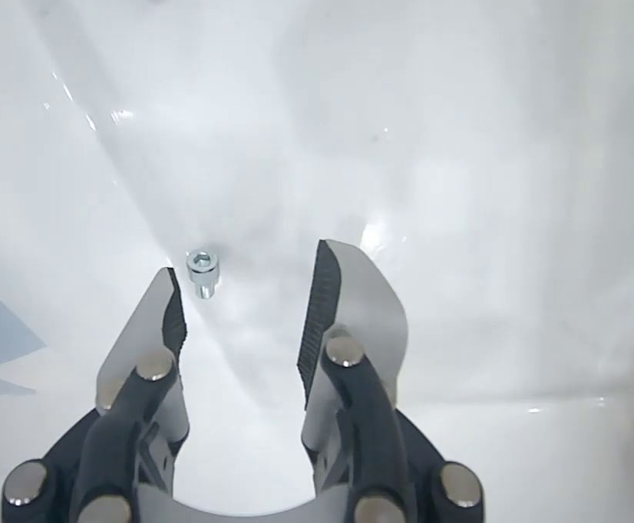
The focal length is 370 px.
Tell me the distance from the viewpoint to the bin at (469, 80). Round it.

Around 11 cm

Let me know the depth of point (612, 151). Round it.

Around 12 cm

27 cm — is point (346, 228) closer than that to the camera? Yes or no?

Yes

